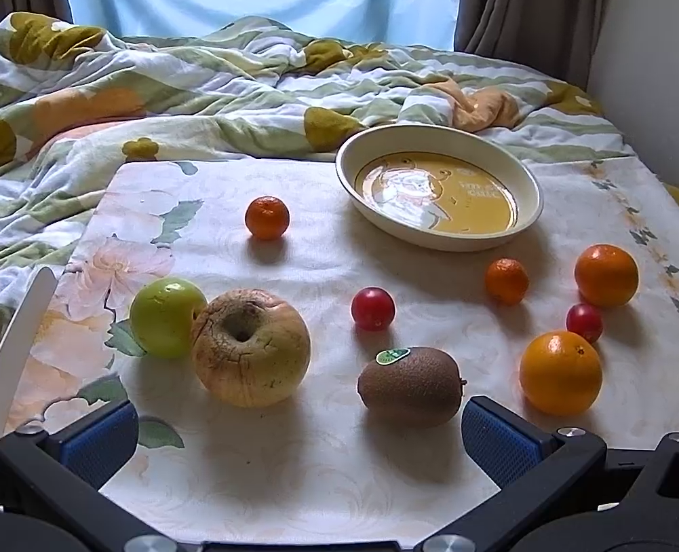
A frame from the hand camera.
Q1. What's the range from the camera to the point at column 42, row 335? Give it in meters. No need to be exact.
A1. 0.32 m.

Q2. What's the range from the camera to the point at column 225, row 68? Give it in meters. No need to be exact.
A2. 1.02 m.

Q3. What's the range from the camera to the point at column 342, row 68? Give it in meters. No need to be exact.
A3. 1.20 m.

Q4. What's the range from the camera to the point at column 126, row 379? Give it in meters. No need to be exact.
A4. 0.31 m.

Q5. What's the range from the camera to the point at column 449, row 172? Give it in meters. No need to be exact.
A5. 0.52 m.

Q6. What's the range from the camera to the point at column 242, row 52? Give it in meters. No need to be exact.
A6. 1.18 m.

